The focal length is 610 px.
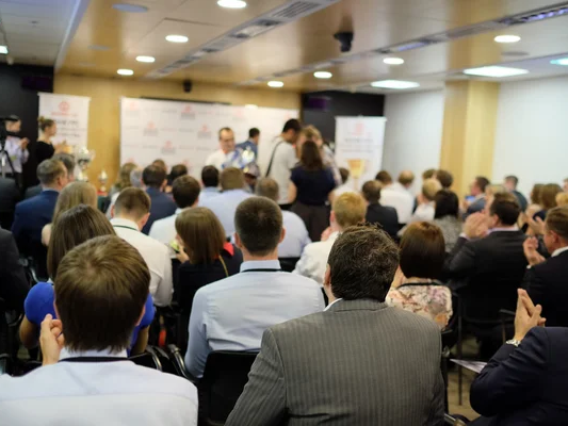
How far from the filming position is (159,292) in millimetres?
3461

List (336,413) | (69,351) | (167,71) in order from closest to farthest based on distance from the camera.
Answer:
(69,351)
(336,413)
(167,71)

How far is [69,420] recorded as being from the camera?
1.17 m

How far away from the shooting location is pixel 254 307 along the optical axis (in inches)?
92.6

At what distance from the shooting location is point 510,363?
1.82 m

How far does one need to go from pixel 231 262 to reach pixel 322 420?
2007 millimetres

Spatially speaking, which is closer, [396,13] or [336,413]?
[336,413]

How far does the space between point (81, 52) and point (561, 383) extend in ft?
26.9

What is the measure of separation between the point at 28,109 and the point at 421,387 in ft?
36.6

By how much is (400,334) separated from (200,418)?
3.48 feet

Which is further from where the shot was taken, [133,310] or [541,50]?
[541,50]

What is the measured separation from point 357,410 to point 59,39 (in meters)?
7.70

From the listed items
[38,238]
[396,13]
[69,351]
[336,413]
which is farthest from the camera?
[396,13]

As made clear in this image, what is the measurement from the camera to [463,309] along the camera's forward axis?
176 inches

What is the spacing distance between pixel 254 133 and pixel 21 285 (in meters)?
6.06

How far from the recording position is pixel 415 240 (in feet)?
9.55

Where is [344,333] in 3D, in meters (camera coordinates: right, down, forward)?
(0.16, 0.32, 1.61)

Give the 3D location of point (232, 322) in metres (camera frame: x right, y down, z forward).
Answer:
(-0.20, 0.42, 2.36)

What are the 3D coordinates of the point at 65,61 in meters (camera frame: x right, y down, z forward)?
(-3.45, -2.40, 9.61)

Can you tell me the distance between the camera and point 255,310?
235 cm

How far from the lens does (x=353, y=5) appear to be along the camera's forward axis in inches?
200

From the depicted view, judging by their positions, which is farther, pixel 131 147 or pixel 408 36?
pixel 131 147

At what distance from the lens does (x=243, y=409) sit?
1.58 meters
